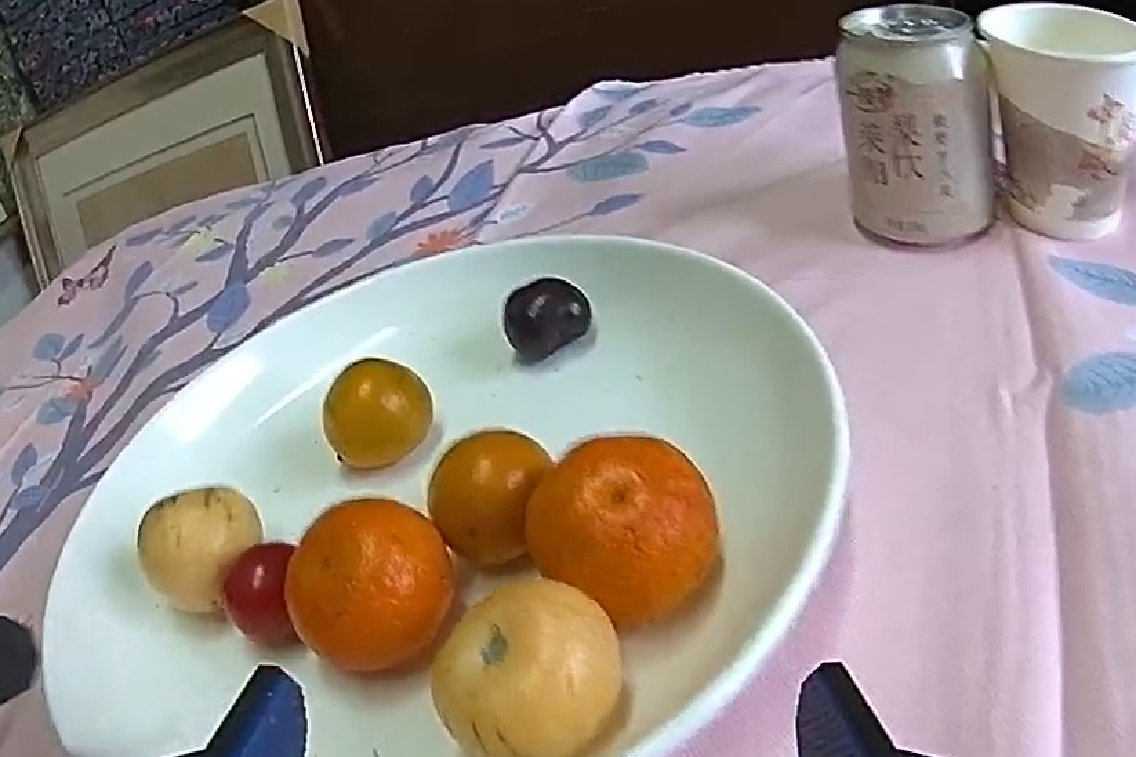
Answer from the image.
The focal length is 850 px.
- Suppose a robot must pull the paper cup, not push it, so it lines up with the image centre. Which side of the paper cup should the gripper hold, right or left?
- Left
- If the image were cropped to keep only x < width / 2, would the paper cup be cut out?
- Yes
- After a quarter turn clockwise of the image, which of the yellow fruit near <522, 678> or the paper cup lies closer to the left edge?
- The yellow fruit
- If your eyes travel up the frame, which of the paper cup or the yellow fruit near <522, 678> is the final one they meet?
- The paper cup
